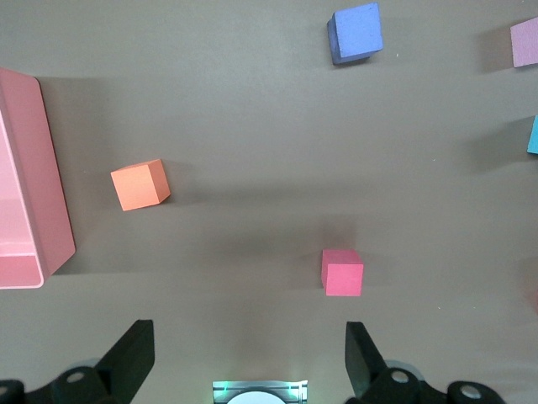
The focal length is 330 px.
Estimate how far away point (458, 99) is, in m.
0.518
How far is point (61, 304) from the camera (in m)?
0.622
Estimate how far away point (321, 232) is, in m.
0.582
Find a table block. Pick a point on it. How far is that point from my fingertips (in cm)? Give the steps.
Where the fingertips would meet: at (251, 328), depth ≈ 16.4 cm
Table block: at (342, 267), depth ≈ 53.2 cm
Ahead = object depth - fingertip depth = 53.2 - 16.4 = 36.8 cm
Right of the fingertips ≈ 12.6 cm
Down from the fingertips ≈ 3.8 cm
Straight-line distance = √(ahead² + right² + down²) = √(36.8² + 12.6² + 3.8²) = 39.1 cm
